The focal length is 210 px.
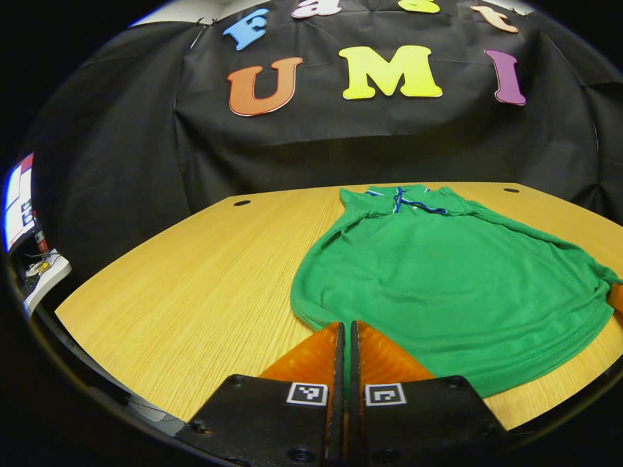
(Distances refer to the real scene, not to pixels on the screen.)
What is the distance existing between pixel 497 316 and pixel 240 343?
0.220 meters

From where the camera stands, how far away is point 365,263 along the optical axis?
221mm

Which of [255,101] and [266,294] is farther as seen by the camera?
[255,101]

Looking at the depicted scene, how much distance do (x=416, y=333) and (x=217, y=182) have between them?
31.91 inches

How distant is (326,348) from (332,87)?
0.754 m

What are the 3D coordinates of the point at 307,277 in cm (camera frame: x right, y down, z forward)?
(-0.5, 5.2, 21.0)

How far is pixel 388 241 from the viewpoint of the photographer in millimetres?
255

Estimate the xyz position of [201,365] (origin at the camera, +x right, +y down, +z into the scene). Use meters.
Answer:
(-0.102, 0.123, 0.124)

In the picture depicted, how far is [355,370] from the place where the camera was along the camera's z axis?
0.263ft

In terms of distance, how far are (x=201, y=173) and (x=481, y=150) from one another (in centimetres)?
102.7

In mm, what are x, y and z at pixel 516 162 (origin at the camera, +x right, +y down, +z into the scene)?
(708, -304, 425)

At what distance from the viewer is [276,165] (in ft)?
2.183

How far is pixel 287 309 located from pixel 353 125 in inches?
24.40

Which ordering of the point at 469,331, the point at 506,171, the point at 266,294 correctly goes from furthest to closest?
the point at 506,171 > the point at 266,294 > the point at 469,331

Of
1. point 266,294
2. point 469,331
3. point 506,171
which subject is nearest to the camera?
point 469,331

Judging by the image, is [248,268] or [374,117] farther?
[374,117]

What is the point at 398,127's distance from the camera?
531mm

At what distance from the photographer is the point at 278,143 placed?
63.0cm

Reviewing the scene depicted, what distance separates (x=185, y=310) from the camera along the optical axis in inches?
7.77

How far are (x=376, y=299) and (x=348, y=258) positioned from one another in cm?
7.7

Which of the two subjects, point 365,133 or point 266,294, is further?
point 365,133

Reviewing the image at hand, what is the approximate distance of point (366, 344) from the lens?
0.338 ft

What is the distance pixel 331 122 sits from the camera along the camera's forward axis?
22.65 inches
